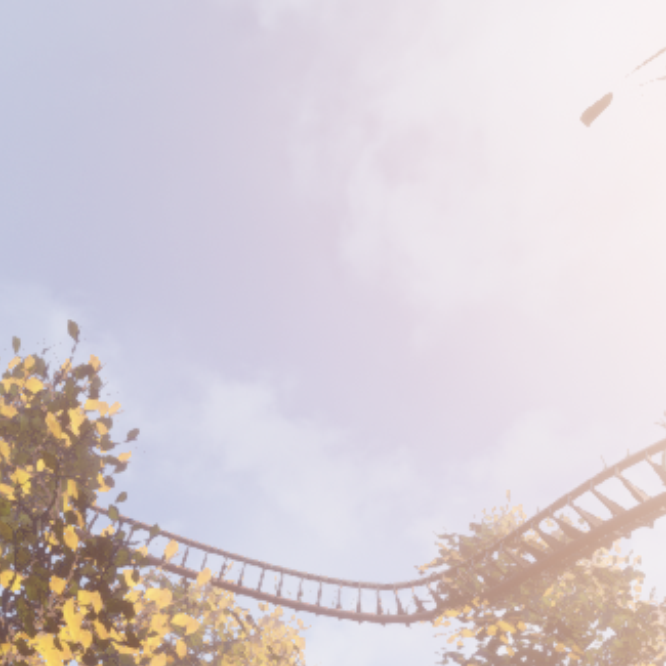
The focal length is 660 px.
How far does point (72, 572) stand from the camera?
44.0 feet

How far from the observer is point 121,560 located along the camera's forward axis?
607 inches

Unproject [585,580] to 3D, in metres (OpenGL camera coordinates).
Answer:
(9.06, -9.33, -24.76)

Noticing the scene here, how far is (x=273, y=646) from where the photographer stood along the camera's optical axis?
28235mm

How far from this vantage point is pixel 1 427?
751 inches

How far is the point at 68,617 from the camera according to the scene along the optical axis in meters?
13.6

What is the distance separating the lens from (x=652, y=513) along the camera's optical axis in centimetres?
2159

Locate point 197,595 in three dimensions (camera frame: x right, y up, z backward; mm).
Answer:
(-6653, -13056, -30090)

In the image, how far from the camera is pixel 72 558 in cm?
1418

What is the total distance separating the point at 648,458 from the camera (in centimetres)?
2020

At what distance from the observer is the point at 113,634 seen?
18097mm
